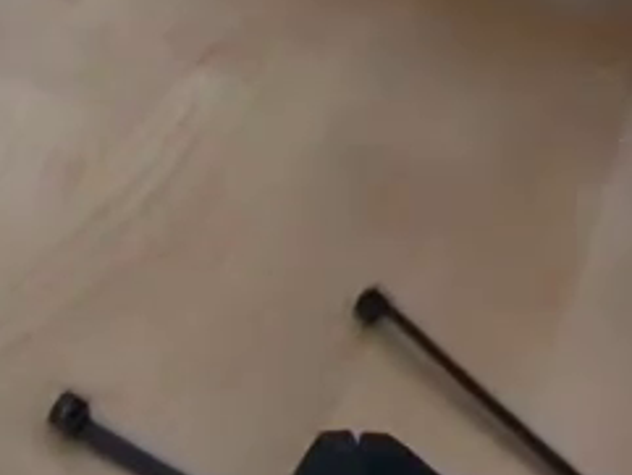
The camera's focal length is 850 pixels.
the surface at (153, 111) z distance from camera	248 mm
the surface at (520, 463) → the surface at (536, 326) length	43 mm
less depth (the surface at (586, 48) vs the surface at (536, 326))	the surface at (536, 326)
range to the surface at (218, 206)	230 mm
additional distance the surface at (496, 135) beyond the surface at (549, 373)	59 mm
depth of the surface at (520, 463)	200 mm
